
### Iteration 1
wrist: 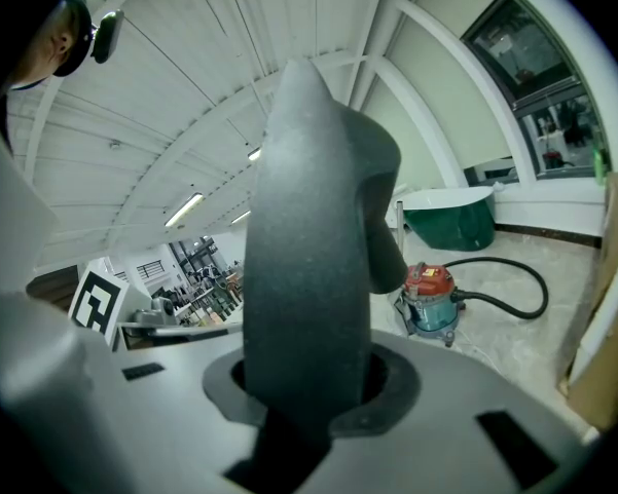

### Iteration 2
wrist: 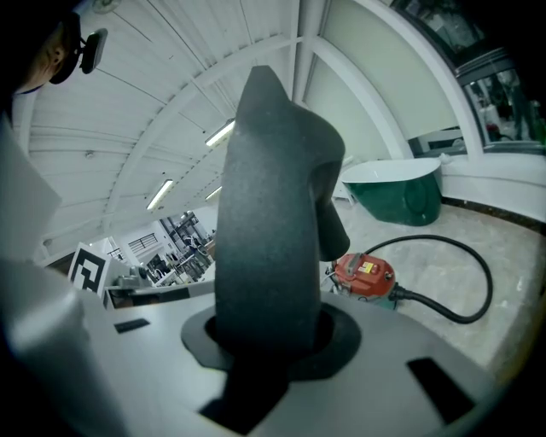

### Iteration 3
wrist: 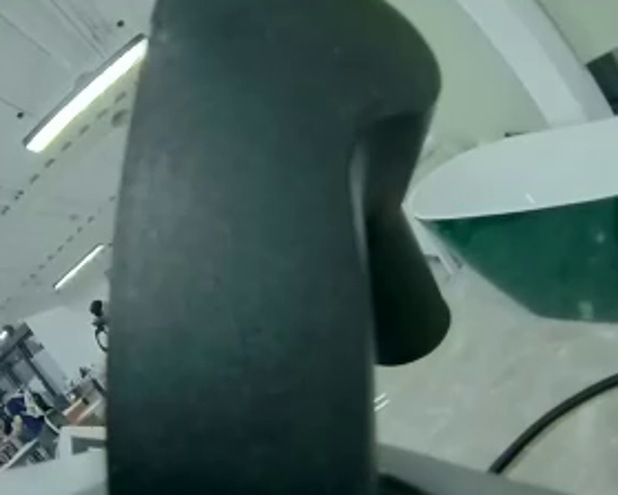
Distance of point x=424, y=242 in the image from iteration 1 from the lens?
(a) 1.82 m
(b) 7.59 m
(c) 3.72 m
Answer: (a) 1.82 m
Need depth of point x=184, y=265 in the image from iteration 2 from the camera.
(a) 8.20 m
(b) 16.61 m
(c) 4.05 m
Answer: (c) 4.05 m
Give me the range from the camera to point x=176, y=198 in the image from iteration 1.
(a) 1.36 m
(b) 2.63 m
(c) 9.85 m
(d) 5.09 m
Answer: (b) 2.63 m
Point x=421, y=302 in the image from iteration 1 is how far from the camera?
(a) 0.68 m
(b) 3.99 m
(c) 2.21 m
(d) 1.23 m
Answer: (a) 0.68 m
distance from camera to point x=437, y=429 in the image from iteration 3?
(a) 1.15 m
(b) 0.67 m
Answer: (a) 1.15 m
